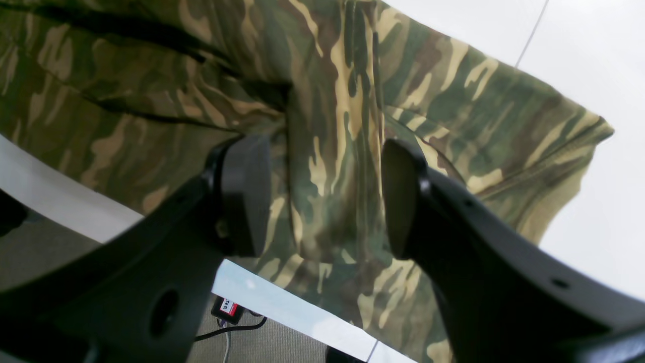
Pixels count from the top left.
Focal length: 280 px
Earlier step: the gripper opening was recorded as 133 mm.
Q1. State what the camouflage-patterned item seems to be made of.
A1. Fabric

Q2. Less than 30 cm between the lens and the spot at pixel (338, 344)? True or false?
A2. True

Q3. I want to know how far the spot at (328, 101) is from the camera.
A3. 14.9 cm

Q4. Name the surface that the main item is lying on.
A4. A white tabletop

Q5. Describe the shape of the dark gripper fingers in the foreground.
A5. They are two blurry, elongated fingers with blunt, rounded tips.

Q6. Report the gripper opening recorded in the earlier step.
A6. 133 mm

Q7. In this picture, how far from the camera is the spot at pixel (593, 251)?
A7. 21.9 cm

